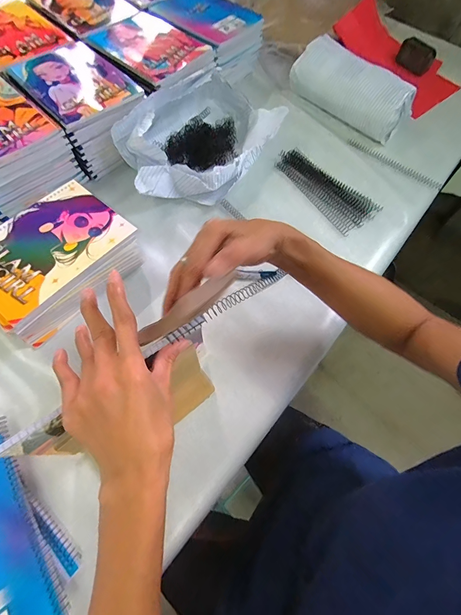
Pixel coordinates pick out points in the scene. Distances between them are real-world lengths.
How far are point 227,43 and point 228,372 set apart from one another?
67.2 cm

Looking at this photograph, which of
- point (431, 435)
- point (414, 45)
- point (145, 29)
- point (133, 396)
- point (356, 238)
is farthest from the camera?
point (431, 435)

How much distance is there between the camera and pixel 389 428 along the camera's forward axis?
124.0 cm

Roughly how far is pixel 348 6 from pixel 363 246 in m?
0.70

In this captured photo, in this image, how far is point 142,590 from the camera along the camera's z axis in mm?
215

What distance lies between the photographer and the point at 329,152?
2.003ft

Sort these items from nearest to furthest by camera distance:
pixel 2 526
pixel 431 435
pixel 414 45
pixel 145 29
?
pixel 2 526
pixel 145 29
pixel 414 45
pixel 431 435

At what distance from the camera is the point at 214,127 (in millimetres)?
633

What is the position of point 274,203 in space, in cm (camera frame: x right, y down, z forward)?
(8.4, -19.7, 56.8)

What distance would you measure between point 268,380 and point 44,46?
73.3 cm

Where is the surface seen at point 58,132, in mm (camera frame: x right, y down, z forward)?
(-267, -273, 474)

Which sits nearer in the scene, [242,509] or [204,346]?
[204,346]

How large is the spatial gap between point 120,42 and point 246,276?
1.720 feet

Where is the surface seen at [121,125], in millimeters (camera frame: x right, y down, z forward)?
(-179, -300, 499)

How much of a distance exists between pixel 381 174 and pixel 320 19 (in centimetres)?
43.9

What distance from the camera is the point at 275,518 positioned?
1.615 feet

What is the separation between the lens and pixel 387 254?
0.53m

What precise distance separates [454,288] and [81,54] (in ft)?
5.36

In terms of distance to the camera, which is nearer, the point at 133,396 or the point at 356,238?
the point at 133,396

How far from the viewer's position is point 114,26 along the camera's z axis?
1.980ft

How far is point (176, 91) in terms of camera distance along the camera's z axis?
52.7cm

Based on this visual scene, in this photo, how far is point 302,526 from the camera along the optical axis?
0.37 meters

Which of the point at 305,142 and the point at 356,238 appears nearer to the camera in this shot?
the point at 356,238
